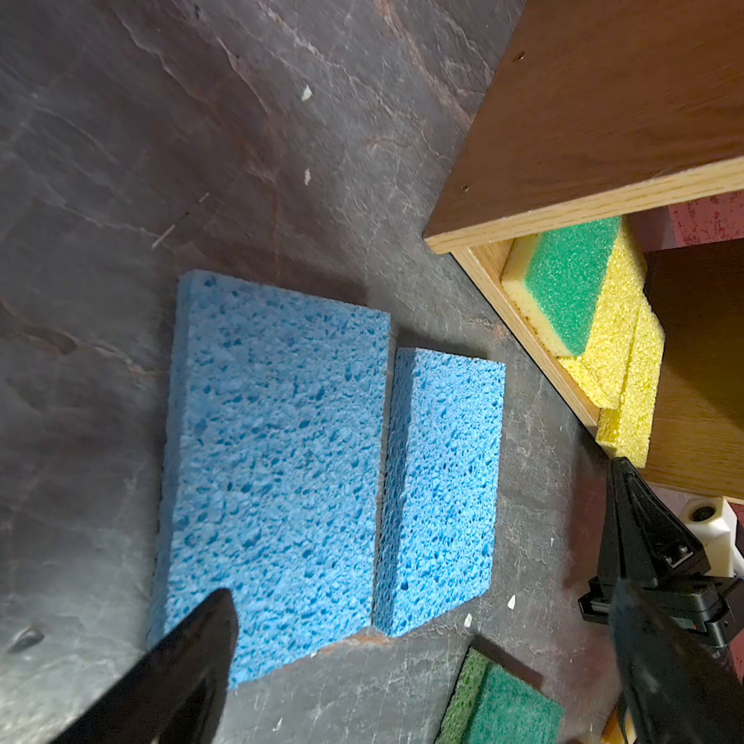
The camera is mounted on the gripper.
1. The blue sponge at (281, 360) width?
7.6 cm.
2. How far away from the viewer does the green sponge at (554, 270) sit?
22.5 cm.
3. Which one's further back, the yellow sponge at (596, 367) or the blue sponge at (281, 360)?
The yellow sponge.
